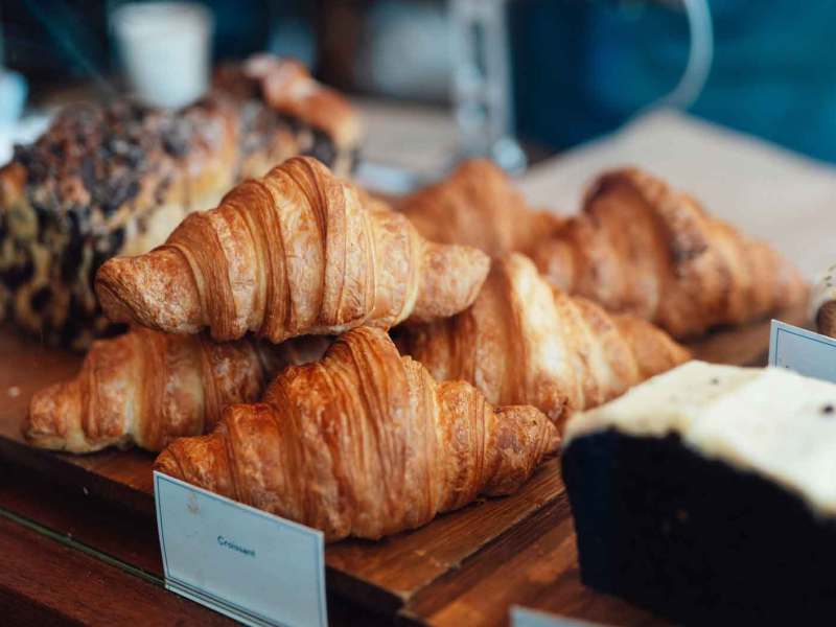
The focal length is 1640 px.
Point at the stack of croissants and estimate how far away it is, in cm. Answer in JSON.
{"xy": [449, 357], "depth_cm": 70.4}
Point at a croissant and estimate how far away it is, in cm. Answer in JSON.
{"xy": [363, 443], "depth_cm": 61.4}
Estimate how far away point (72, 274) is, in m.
0.802
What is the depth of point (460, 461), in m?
0.637
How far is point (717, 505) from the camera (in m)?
0.560
